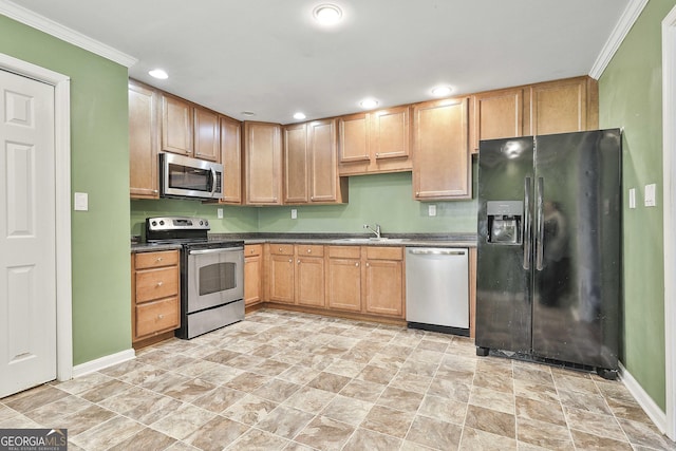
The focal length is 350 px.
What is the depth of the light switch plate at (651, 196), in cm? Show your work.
Opposite edges: (650, 183), (650, 207)
Actual span ≈ 13.0 cm
Span in pixels = 207 − 183 = 24 px
Depth = focal length × actual span ÷ span in pixels = 350 × 13.0 ÷ 24 = 189.6 cm
